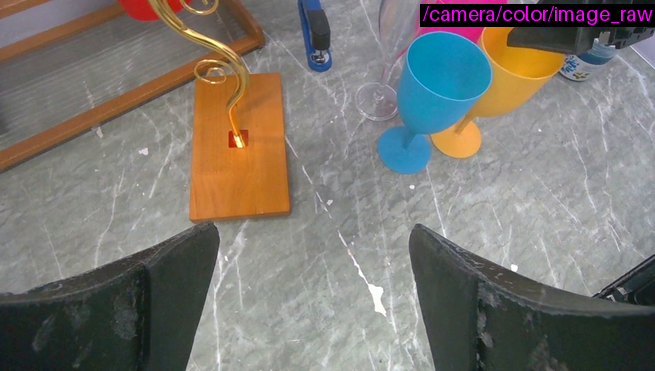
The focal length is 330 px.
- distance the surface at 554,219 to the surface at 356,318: 0.292m
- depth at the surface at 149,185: 0.427m
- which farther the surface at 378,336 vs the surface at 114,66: the surface at 114,66
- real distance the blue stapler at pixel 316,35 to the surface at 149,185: 0.300m
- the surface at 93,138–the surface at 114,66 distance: 0.123m
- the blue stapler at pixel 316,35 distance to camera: 0.459m
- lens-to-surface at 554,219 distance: 0.436m
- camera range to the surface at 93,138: 0.448m
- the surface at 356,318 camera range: 0.379m
